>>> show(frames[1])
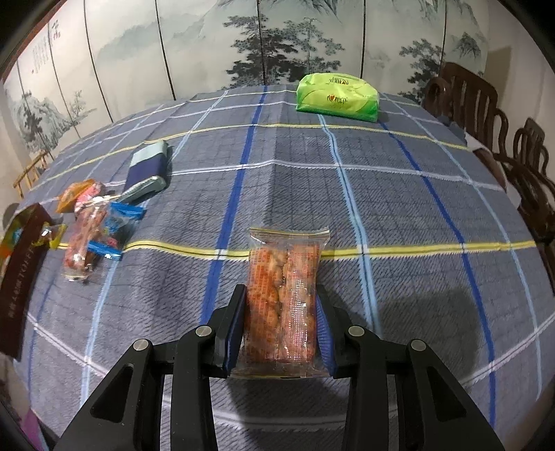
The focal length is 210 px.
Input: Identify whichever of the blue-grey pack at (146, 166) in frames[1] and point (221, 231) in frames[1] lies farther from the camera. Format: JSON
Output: {"value": "blue-grey pack at (146, 166) in frames[1]"}
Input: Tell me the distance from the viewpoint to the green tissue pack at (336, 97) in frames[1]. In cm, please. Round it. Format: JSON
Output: {"value_cm": 28}
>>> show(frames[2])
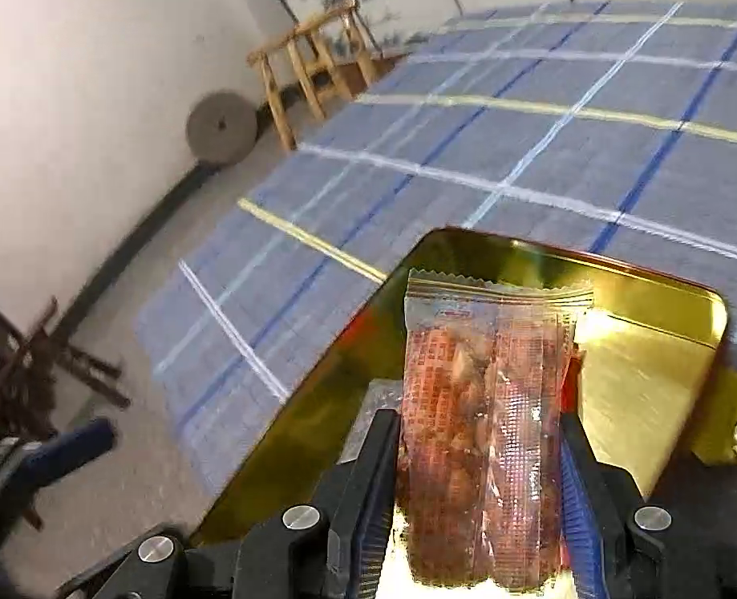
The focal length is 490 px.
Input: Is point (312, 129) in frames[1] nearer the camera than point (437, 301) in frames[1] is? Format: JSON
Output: {"value": false}
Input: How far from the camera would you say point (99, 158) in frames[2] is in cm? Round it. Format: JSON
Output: {"value_cm": 268}
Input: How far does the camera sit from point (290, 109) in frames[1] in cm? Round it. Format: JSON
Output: {"value_cm": 33}
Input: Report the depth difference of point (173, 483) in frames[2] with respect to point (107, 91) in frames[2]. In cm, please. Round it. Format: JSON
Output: {"value_cm": -113}
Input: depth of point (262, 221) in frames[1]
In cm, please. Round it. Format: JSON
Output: {"value_cm": 17}
